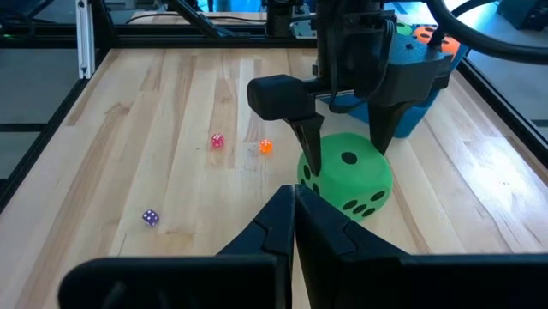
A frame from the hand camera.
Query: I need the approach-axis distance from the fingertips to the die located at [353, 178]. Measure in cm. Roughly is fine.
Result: 15
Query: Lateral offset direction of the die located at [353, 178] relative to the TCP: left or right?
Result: right
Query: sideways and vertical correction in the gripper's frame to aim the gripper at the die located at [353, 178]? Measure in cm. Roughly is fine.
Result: right by 7; down by 6
